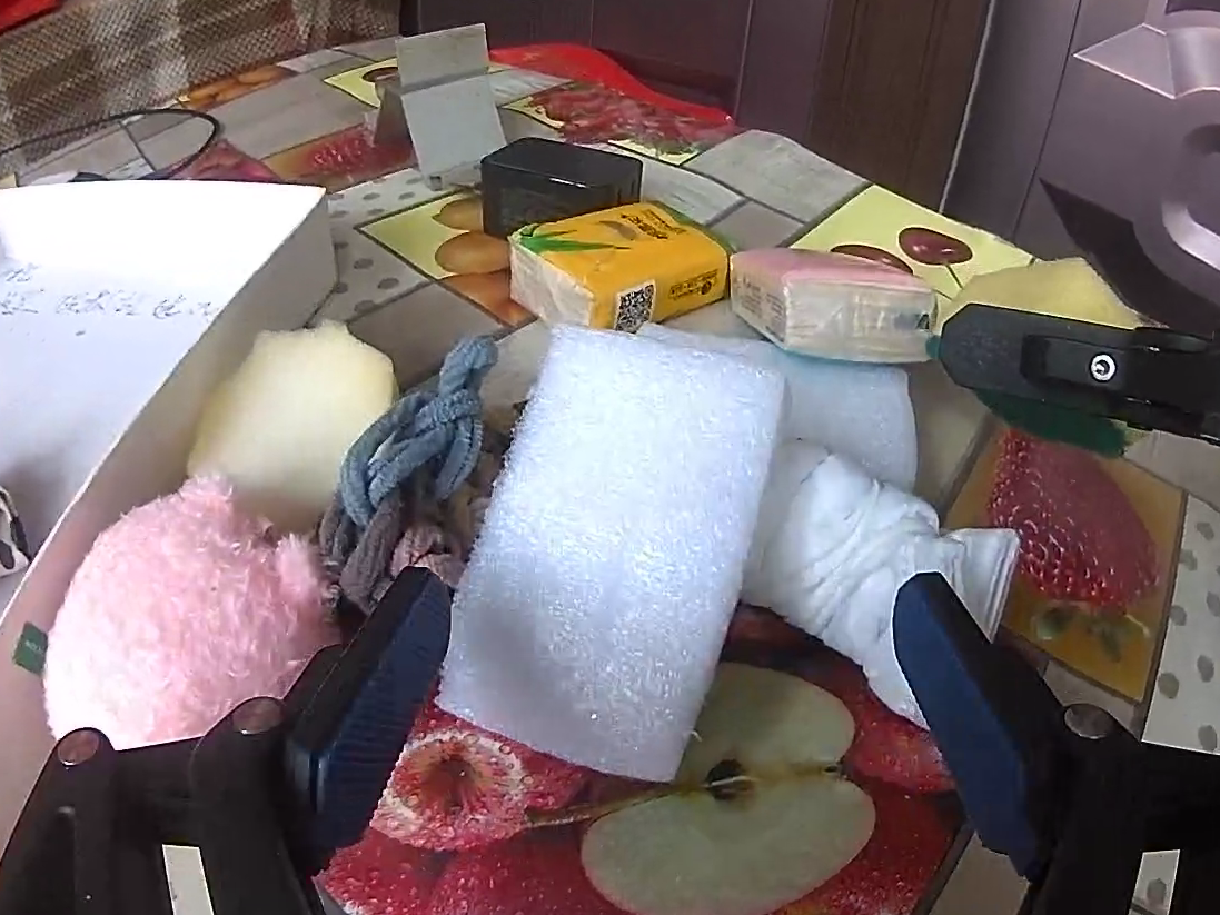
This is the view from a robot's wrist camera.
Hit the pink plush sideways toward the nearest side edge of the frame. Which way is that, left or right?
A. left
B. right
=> A
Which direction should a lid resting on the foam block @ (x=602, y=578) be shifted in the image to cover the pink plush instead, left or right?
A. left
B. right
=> A
